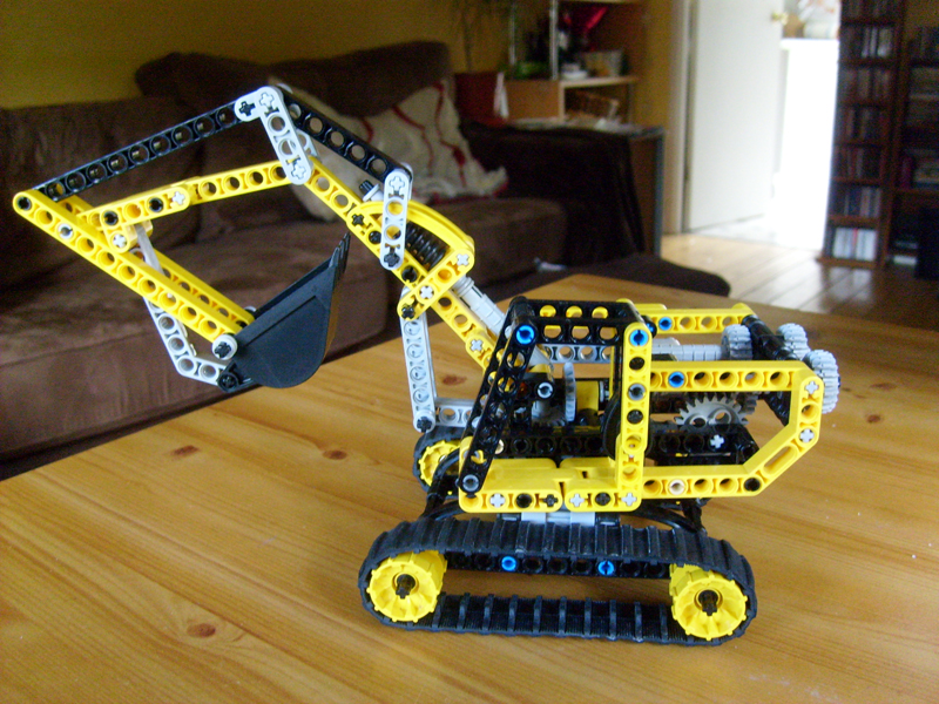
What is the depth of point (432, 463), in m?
0.40
